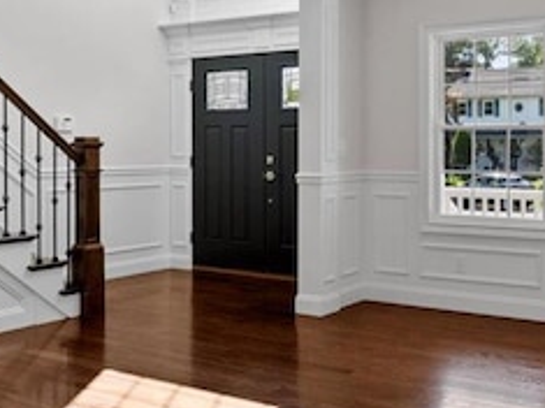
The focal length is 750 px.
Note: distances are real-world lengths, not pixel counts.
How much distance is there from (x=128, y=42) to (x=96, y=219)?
2.36m

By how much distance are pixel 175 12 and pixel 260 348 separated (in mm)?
4304

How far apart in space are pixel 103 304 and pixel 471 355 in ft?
9.47

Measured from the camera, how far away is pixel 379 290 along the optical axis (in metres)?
5.84

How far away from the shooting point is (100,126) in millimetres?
7397

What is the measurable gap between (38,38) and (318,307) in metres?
3.49

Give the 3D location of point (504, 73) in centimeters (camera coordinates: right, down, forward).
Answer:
(167, -95, 516)

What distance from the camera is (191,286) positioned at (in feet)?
22.9

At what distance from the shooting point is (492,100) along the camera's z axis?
5224 millimetres

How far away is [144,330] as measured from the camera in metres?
5.33

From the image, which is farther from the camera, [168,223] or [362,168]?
[168,223]

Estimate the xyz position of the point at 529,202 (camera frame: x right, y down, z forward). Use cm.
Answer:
(183, 0, 510)

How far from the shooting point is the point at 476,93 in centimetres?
530

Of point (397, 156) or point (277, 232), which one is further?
point (277, 232)

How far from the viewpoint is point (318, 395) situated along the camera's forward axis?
12.3 feet

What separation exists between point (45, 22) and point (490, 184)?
4144 millimetres

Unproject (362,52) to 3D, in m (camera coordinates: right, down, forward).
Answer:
(0.72, -1.19, 5.78)

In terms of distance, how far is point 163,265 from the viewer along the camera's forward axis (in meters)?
8.03

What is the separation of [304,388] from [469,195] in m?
2.23

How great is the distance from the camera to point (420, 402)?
354 centimetres

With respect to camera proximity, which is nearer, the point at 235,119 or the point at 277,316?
the point at 277,316
